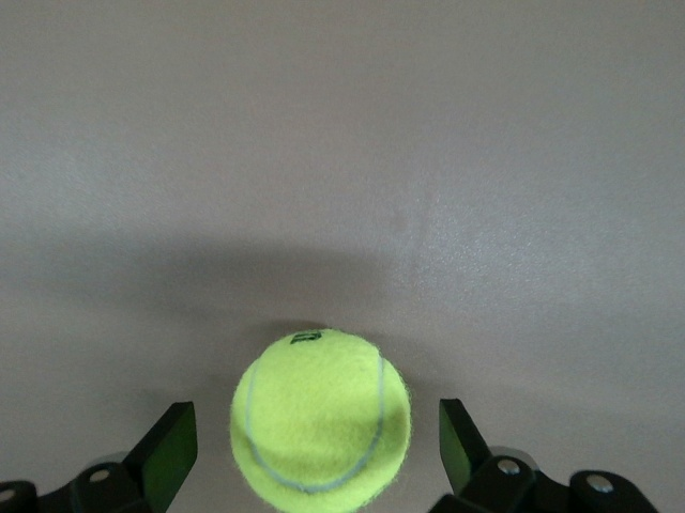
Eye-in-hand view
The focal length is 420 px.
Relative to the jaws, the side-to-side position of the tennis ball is 2 millimetres right.
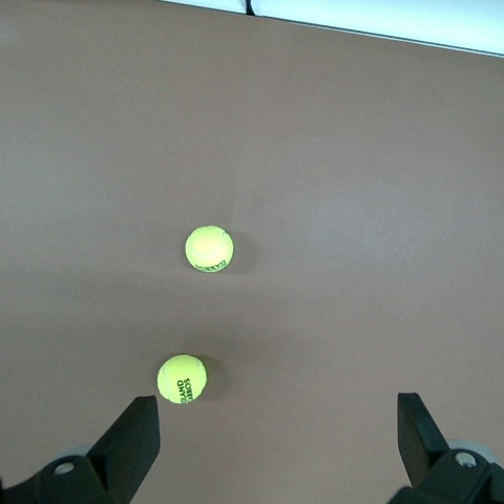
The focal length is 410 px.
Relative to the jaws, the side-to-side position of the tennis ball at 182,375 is 155 millimetres left.
